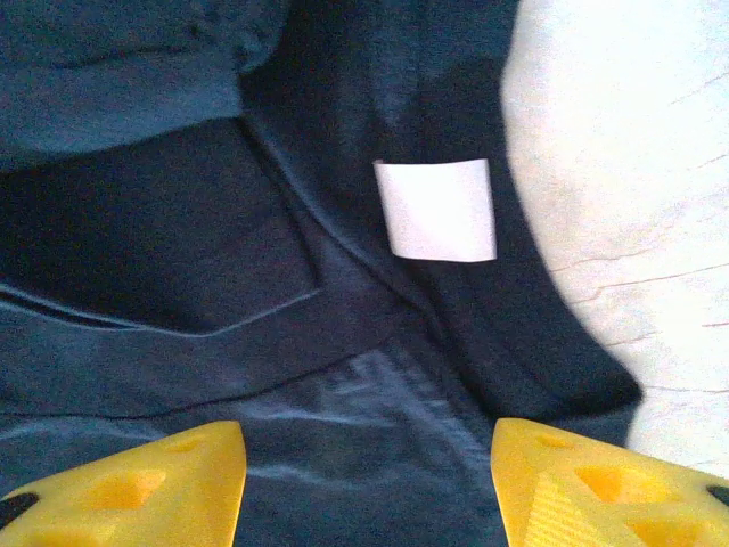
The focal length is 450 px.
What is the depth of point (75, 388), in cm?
17.3
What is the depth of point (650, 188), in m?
0.104
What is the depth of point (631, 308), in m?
0.115
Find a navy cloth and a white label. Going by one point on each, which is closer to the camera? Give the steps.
Navy cloth: pixel (201, 272), depth ≈ 14.0 cm
White label: pixel (439, 207), depth ≈ 11.4 cm
Comparison: 11.4 < 14.0
Closer: white label
